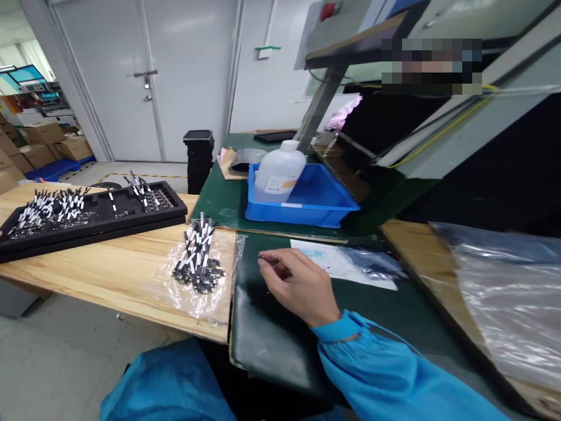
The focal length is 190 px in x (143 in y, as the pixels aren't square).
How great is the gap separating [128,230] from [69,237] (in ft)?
0.482

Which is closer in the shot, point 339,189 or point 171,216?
point 171,216

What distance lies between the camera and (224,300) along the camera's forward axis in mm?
343

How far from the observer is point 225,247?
44.2 cm

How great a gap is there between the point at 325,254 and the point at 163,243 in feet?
1.161

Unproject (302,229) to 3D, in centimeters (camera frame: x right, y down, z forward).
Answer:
(4.5, 6.0, 54.7)

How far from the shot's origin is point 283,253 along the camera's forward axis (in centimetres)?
33.9

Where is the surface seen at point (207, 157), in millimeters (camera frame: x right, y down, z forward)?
(-392, -441, 1128)

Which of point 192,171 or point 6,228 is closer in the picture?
point 6,228

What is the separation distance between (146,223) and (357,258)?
1.525 feet

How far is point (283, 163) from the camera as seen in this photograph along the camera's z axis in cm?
50.3

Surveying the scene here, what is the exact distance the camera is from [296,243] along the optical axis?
1.709 ft

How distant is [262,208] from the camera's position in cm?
51.2

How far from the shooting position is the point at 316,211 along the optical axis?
532 mm

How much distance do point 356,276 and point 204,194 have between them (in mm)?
420

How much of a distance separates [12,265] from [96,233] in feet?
0.763

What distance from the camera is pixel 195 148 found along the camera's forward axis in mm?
1050

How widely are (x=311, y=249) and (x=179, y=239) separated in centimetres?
29.5

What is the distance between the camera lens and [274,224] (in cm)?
53.8

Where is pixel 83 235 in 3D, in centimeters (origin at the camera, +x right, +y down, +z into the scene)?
(-42.3, 8.7, 29.0)
